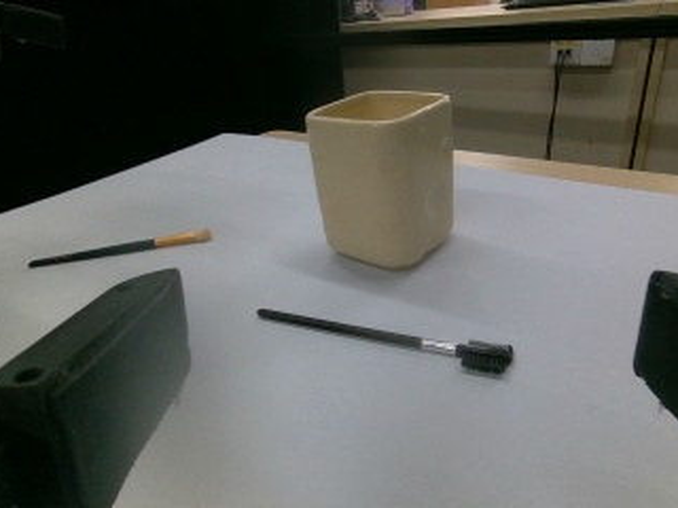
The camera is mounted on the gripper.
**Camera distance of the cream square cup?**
about 27.8 centimeters

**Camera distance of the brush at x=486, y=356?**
about 24.5 centimeters

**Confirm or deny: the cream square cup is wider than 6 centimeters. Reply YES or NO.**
YES

